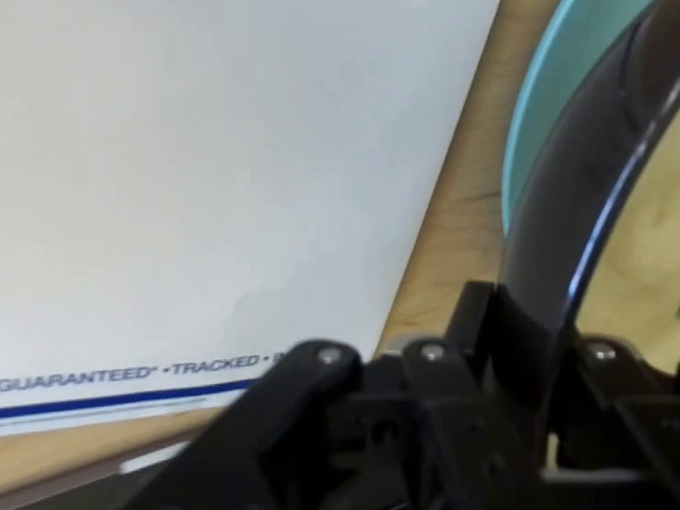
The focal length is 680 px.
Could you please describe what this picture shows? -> A black gripper is at the rim of a dark, glossy bowl-like object, beside a white mailing envelope with blue printing and a teal round dish on a wooden surface.
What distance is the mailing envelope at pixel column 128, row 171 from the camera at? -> Close to 235 millimeters.
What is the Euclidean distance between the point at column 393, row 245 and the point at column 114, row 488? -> I'd say 168 millimeters.
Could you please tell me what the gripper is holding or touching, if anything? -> The rim of a dark, glossy bowl-like object.
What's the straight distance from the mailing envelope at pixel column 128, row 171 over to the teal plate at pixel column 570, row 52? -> Roughly 176 millimeters in a straight line.
